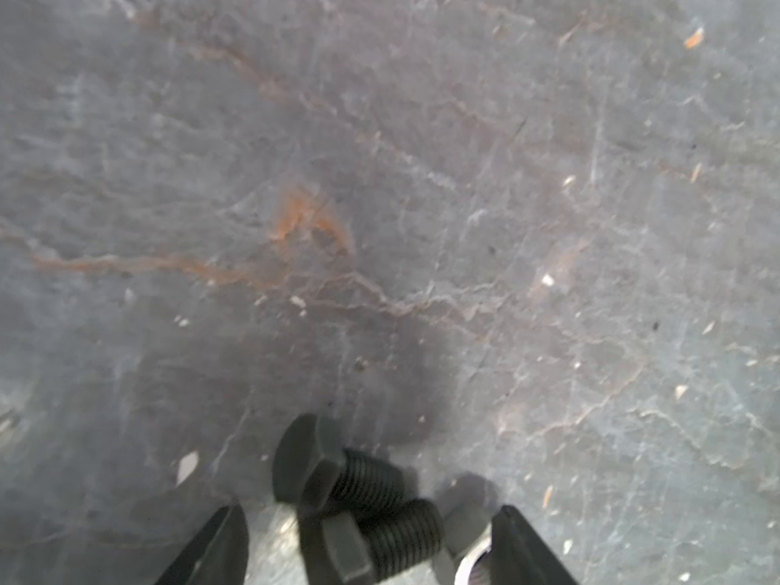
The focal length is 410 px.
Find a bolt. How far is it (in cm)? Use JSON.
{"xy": [324, 473], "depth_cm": 9.1}
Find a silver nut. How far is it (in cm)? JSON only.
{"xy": [462, 540], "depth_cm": 11.3}
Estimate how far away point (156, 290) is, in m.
0.09
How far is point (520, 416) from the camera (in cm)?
12.4
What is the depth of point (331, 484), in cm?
9.2
